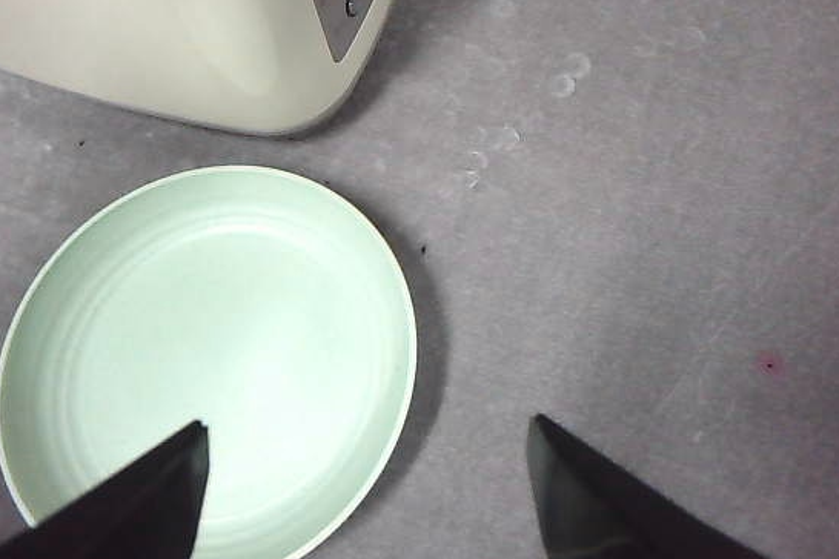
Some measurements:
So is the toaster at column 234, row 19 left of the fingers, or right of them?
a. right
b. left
b. left
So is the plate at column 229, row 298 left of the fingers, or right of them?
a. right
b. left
b. left
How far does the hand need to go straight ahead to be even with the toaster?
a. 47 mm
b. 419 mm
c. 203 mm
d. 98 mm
c. 203 mm
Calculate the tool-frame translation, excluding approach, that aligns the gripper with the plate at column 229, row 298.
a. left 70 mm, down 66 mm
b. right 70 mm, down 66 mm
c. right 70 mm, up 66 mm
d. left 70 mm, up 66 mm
a. left 70 mm, down 66 mm
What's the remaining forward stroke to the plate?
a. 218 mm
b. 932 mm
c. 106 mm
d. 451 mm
a. 218 mm
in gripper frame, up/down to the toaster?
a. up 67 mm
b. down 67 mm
a. up 67 mm
